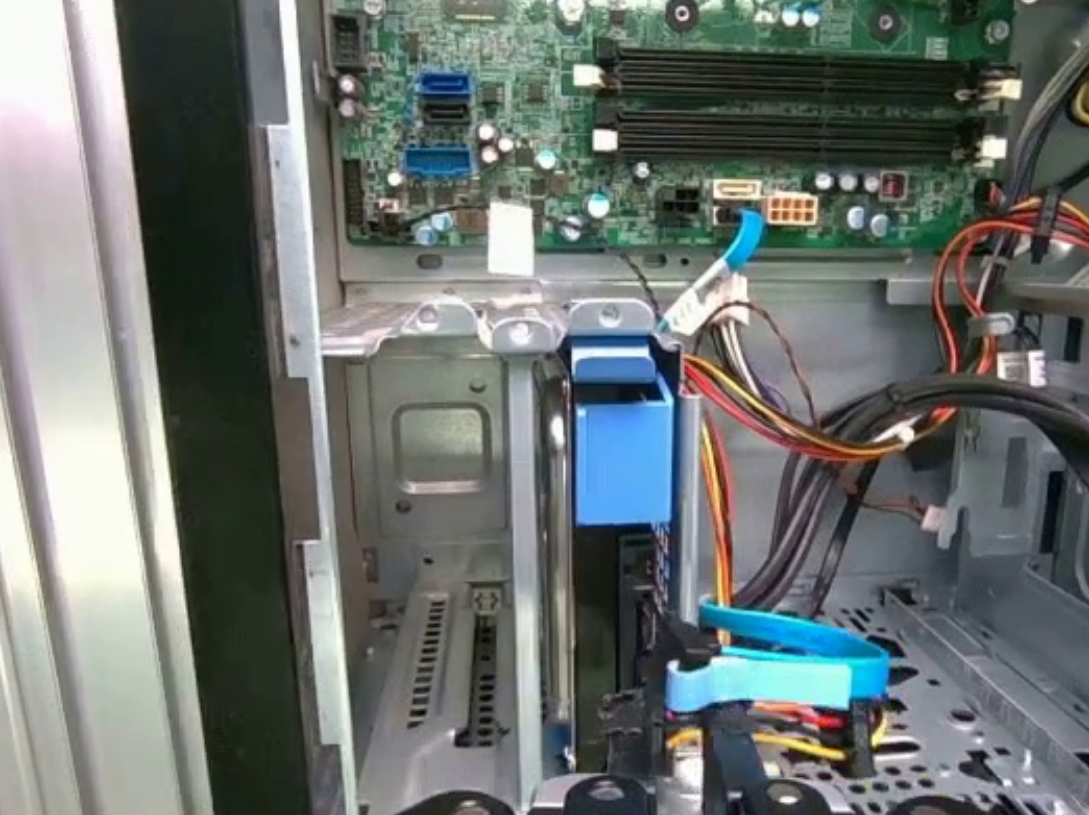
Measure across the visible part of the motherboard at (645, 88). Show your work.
True size ~ 24.5 cm
Opposite edges: (334, 88), (1017, 88)
Size in pixels = 1017 - 334 = 683 px
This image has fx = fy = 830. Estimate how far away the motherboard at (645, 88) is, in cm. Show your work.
Distance = focal length * true size / size in pixels = 830 * 24.5 / 683 = 29.8 cm
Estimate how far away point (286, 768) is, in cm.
16.8
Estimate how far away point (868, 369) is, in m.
0.350
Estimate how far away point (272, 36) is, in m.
0.144
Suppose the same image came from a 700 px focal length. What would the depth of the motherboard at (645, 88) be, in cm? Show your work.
Distance = focal length * true size / size in pixels = 700 * 24.5 / 683 = 25.1 cm
